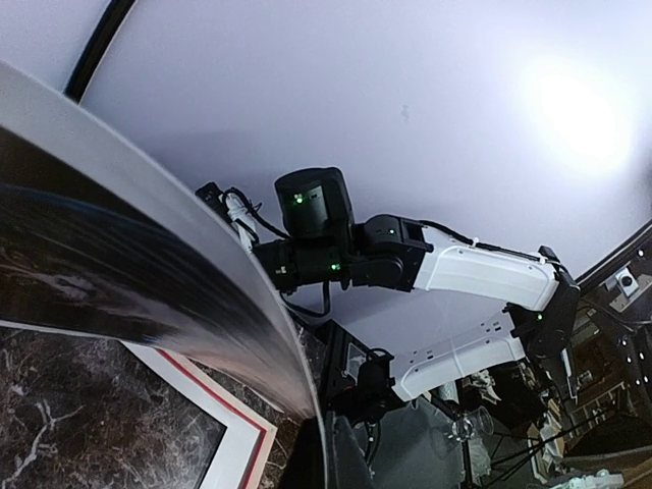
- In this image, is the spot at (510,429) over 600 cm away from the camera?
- No.
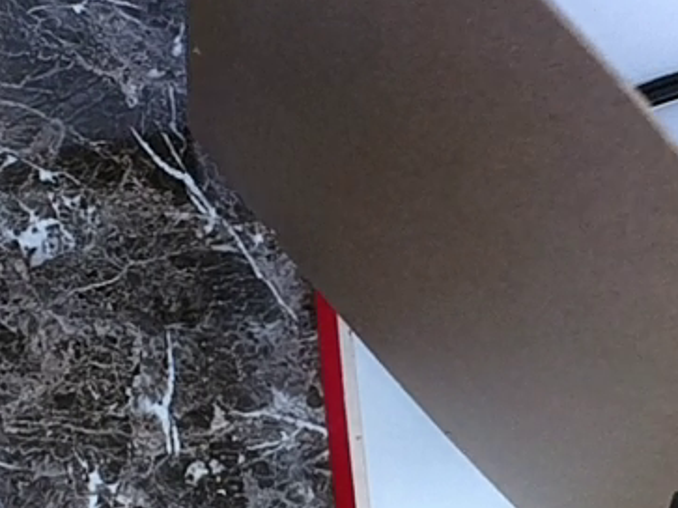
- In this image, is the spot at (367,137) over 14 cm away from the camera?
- Yes.
